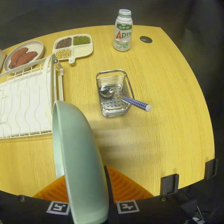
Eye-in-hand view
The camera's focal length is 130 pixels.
Let me know the depth of the small bottle located at x=122, y=30.
A) 32 centimeters
B) 16 centimeters
C) 7 centimeters
A)

Would you say the pale green plate located at x=77, y=156 sits under 10 centimeters away from the camera?
A) No
B) Yes
B)

I wonder if point x=160, y=185 is further away from the camera than the wooden table located at x=167, y=128.
A) No
B) Yes
A)

How far from the camera would you say the small metal basket located at x=114, y=93 is?
A) 74 centimeters
B) 149 centimeters
C) 36 centimeters
C)

Find the distance between the pale green plate located at x=77, y=156 and the wooden table located at x=167, y=128.
A) 32 centimeters
B) 80 centimeters
C) 51 centimeters
D) 20 centimeters
A)

Tell me how far into the scene point x=126, y=115 sits, measured from the camera.
A) 70 centimeters
B) 35 centimeters
C) 9 centimeters
D) 18 centimeters
B)

